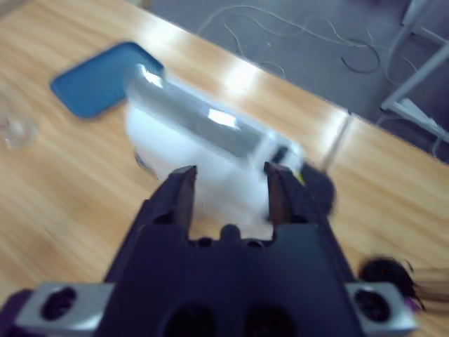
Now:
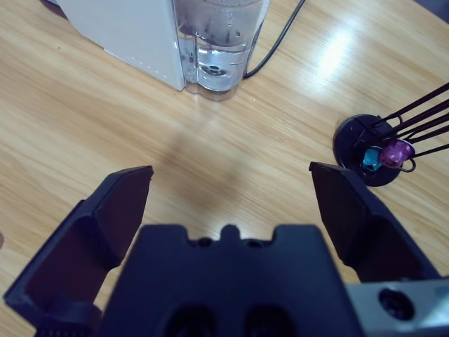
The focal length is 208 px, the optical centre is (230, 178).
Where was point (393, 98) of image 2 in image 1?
[405, 241]
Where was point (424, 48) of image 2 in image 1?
[429, 193]
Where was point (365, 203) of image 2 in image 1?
on the gripper
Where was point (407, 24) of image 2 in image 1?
[413, 172]
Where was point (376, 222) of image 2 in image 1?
on the gripper
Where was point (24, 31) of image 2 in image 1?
[123, 184]
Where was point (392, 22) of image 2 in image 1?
[400, 171]
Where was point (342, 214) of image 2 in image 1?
on the gripper
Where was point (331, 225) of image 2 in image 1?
on the gripper
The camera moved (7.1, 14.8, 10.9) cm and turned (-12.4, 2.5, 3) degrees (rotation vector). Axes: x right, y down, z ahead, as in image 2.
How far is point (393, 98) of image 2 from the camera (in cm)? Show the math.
Match in image 1: (405, 241)
Lens distortion: small
Without the rotation = (405, 241) rotated by (12.4, -2.5, -3) degrees = (386, 185)
Parallax in y = 185 - 98 = 87 px
Pixels from centre = 185 - 178 = 7 px
Depth = (focal length * move down - pixels from centre * move ahead) / parallax = (208 * 14.8 - 7 * 10.9) / 87 = (3078.4 - 76.3) / 87 = 3002.1 / 87 = 34.5 cm
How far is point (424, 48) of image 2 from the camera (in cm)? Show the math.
Match in image 1: (429, 193)
Lens distortion: too large to triangulate
Estimated depth ~ 36.8 cm
